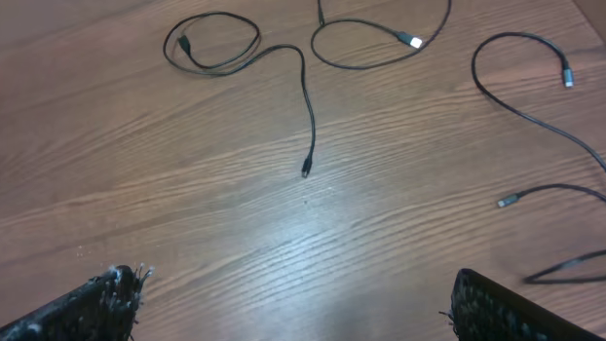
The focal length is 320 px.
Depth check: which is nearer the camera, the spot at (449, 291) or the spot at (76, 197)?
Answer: the spot at (449, 291)
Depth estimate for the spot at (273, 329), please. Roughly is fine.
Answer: about 43 centimetres
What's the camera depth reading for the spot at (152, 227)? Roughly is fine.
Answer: about 49 centimetres
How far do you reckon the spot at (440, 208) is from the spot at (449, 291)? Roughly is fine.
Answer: about 11 centimetres
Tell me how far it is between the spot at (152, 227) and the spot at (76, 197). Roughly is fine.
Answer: about 15 centimetres
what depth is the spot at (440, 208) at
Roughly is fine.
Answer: about 46 centimetres
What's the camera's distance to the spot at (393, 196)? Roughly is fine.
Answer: about 47 centimetres
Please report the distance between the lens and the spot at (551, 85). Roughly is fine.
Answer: about 49 centimetres
